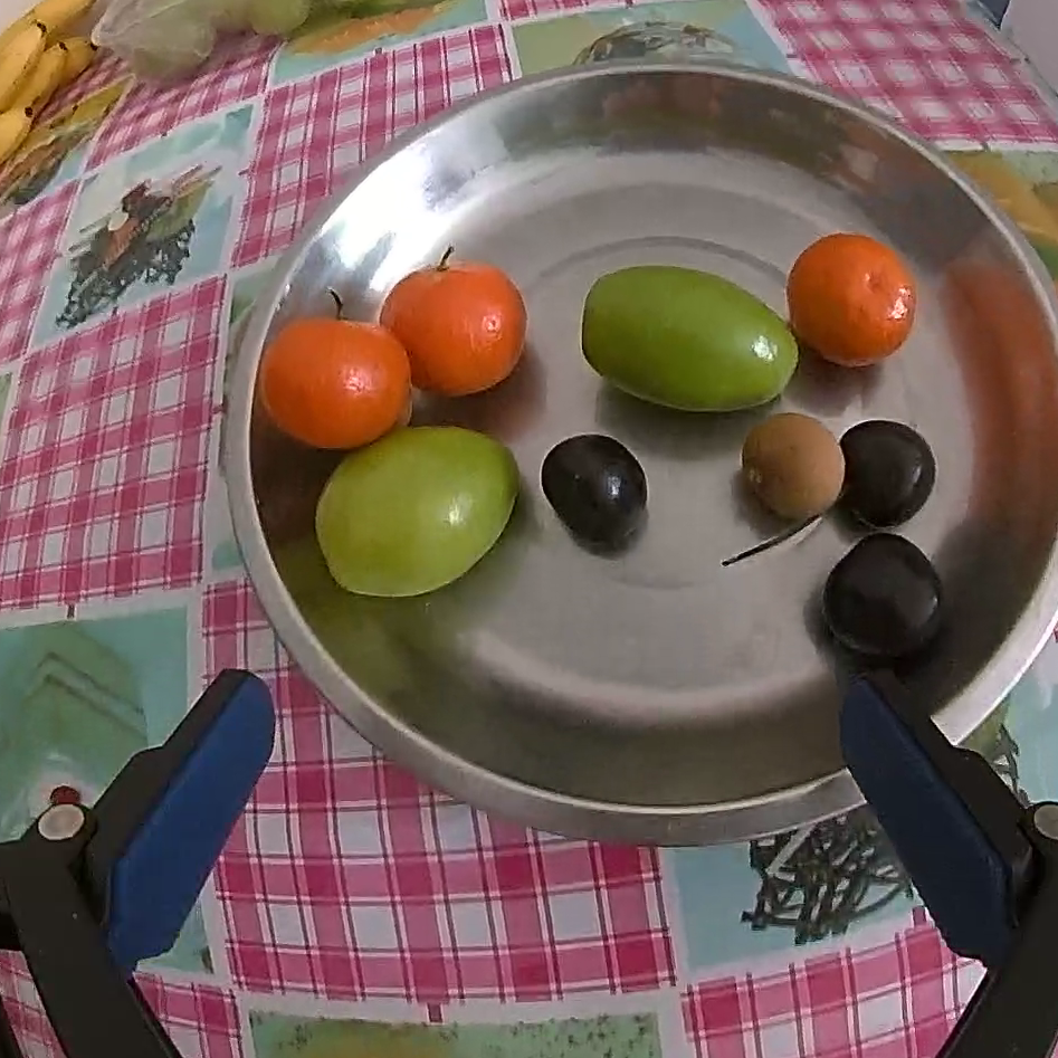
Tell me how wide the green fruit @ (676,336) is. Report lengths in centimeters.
3.6 cm

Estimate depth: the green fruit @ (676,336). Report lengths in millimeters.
164 mm

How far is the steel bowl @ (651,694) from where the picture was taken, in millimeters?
161 mm

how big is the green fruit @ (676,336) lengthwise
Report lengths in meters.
0.057 m

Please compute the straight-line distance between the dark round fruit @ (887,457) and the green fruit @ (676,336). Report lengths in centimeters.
6.1 cm

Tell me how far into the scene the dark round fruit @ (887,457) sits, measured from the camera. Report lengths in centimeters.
15.7 cm

